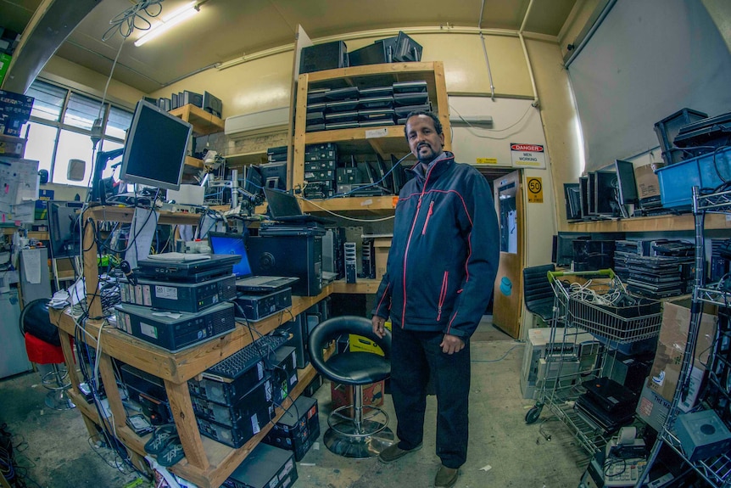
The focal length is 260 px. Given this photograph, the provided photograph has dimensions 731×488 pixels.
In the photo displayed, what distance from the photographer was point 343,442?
1425 millimetres

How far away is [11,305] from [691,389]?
440 cm

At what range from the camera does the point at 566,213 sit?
8.80ft

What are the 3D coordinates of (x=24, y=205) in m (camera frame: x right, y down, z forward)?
(-2.87, -0.32, 2.19)

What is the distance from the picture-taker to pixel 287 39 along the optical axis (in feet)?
11.3

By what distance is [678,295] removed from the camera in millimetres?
1399

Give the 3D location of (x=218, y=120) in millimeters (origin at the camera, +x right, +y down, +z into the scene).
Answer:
(-2073, -1745, 3668)

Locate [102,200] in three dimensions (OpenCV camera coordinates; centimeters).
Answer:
(-124, -20, 123)

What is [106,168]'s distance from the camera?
1.39 meters

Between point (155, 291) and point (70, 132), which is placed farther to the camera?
point (70, 132)

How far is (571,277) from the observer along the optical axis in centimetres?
165

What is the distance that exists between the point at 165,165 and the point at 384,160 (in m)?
1.85

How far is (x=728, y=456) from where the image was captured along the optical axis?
82cm

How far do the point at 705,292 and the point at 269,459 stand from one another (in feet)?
5.74

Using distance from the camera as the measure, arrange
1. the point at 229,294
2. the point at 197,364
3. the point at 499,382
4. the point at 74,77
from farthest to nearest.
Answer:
the point at 74,77, the point at 499,382, the point at 229,294, the point at 197,364

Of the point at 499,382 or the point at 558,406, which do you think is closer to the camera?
the point at 558,406

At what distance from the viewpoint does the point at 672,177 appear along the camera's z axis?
112 cm

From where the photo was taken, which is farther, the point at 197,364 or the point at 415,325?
the point at 415,325

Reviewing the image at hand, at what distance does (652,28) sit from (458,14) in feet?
5.86

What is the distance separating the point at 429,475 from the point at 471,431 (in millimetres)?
431

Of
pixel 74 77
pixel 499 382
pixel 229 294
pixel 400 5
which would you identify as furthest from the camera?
pixel 74 77

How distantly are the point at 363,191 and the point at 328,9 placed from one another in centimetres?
243

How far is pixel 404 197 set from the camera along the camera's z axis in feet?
4.54
